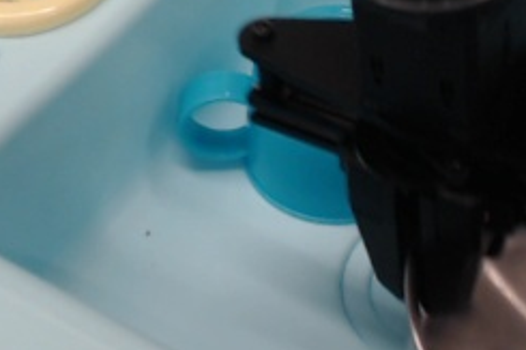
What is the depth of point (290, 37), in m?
0.307
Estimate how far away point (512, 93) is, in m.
0.288
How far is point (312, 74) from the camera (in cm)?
29.8
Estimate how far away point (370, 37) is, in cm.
27.1
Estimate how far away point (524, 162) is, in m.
0.276
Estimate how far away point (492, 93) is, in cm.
27.6
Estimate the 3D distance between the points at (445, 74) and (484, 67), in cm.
0.8
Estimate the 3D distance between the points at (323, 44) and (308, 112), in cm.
1.9
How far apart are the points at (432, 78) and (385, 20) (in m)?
0.016
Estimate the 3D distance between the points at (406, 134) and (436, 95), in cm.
1.4
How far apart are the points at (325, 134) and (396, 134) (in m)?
0.033
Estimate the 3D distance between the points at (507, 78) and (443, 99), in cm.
1.8
